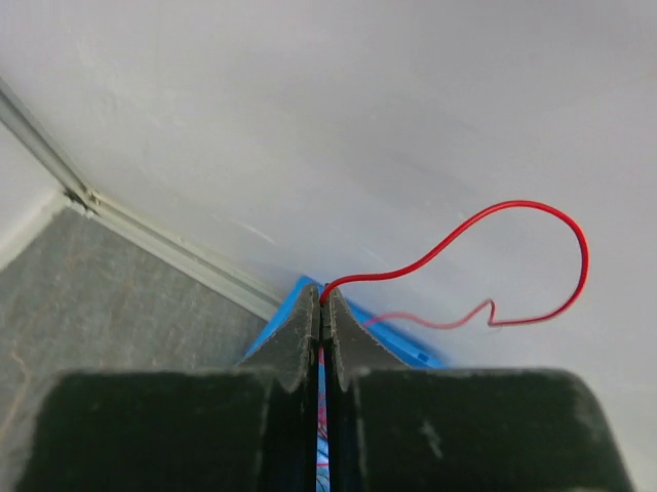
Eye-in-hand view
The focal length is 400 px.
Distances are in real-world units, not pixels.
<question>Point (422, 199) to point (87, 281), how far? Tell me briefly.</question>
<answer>Looks like 52.7 centimeters.</answer>
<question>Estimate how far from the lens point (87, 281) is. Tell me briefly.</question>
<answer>It's about 58.1 centimeters away.</answer>
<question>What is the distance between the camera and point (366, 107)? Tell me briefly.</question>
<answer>It's about 22.1 centimeters away.</answer>
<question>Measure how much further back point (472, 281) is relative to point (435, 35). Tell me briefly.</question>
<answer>by 14.3 centimeters</answer>
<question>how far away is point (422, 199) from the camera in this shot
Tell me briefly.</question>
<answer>Somewhere near 26.2 centimeters.</answer>
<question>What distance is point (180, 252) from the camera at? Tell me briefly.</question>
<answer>I'd say 61.5 centimeters.</answer>
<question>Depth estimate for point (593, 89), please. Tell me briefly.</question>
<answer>Somewhere near 15.6 centimeters.</answer>
